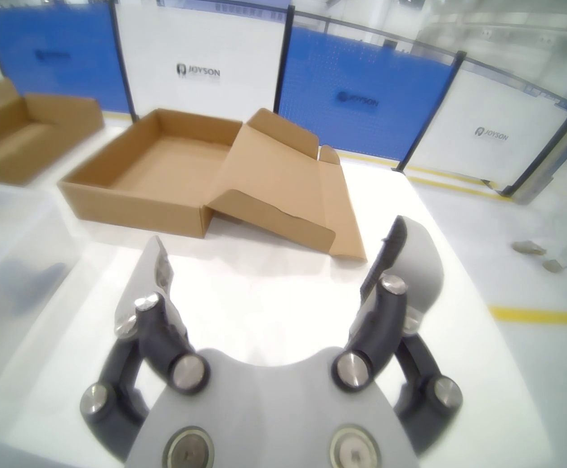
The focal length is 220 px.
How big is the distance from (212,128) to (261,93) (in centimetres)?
186.1

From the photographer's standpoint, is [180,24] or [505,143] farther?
[505,143]

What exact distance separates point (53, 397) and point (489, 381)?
487 millimetres

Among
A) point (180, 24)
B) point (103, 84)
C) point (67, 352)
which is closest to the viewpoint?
point (67, 352)

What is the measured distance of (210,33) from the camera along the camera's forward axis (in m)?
1.69

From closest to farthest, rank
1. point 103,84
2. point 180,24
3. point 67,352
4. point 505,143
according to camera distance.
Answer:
point 67,352 < point 180,24 < point 103,84 < point 505,143

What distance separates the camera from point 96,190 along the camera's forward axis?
0.28 meters

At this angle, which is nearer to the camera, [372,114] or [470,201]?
[372,114]

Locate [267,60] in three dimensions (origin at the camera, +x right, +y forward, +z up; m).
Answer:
(-0.148, 1.818, 1.544)

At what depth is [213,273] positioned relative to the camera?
298mm

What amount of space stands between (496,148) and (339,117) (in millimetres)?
1935

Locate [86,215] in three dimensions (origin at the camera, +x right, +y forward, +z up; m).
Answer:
(-0.301, 0.309, 0.027)

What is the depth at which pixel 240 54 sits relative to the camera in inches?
70.59

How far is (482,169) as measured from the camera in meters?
2.60

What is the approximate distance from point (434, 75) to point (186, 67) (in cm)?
230.0

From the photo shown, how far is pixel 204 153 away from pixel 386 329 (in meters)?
0.53

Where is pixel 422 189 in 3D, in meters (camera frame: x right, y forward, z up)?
(1.581, 2.436, 0.504)

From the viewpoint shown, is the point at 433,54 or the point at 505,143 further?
the point at 505,143

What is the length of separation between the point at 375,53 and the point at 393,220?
2.08 metres

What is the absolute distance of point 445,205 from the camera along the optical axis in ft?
7.52

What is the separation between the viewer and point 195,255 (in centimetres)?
31.3

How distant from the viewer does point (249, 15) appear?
1.61m

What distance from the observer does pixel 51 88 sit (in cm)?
198.0
